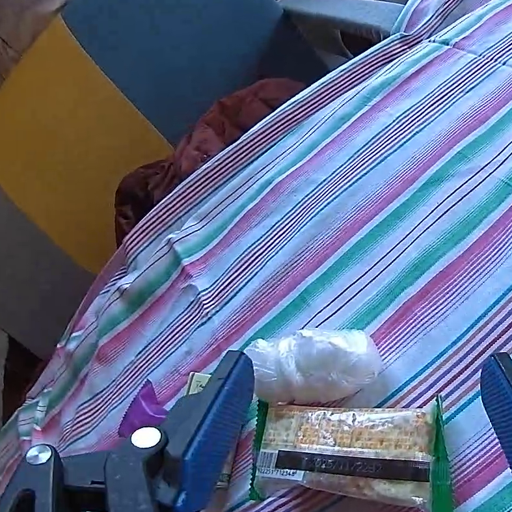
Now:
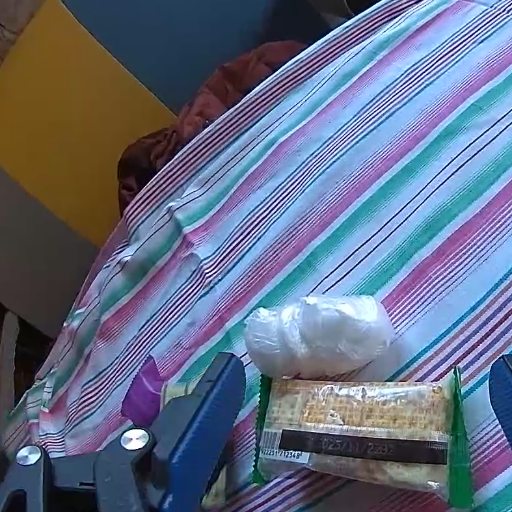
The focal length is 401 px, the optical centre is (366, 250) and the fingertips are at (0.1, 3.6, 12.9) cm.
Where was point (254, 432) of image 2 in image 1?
[252, 452]
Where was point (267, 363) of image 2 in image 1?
[264, 390]
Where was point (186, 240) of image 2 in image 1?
[184, 271]
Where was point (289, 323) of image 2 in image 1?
[285, 353]
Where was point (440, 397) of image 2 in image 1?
[423, 421]
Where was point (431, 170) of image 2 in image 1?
[418, 215]
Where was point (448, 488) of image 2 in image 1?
[431, 504]
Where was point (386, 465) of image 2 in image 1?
[373, 482]
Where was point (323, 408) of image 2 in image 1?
[317, 431]
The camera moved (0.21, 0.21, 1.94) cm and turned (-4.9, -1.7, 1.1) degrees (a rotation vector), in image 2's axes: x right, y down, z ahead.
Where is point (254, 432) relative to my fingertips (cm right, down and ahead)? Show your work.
In image 1: (252, 452)
Lens distortion: too large to triangulate
Estimated depth ≈ 21.4 cm
Right of the camera ≈ -6.6 cm
Down from the camera ≈ 10.8 cm
Offset = (right, down, depth) - fingertips = (-6.6, 10.8, 21.4) - (0.1, 3.6, 12.9) = (-6.7, 7.2, 8.5) cm
Between the fingers? no
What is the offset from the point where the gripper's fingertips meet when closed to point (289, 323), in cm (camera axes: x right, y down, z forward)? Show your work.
In image 1: (285, 353)
Lens distortion: small
Without the rotation = (285, 353) rotated by (4.9, 1.7, -1.1) degrees = (300, 318)
Shift in x = 300 - 289 = 11 px
Pixels from centre = 300 - 366 = -66 px
Depth = (focal length × move right - pixels from centre × move ahead) / shift = (401 × 0.21 - (-66) × 1.94) / 11 = (84.21 - (-128.04)) / 11 = 212.25 / 11 = 19.3 cm
Right of the camera = (x - centre x) × depth / focal length = (289 - 366) × 19.3 / 401 = -3.7 cm
Down from the camera = (y - centre y) × depth / focal length = (323 - 250) × 19.3 / 401 = 3.5 cm
Offset = (right, down, depth) - fingertips = (-3.7, 3.5, 19.3) - (0.1, 3.6, 12.9) = (-3.8, -0.1, 6.4) cm
Between the fingers? no
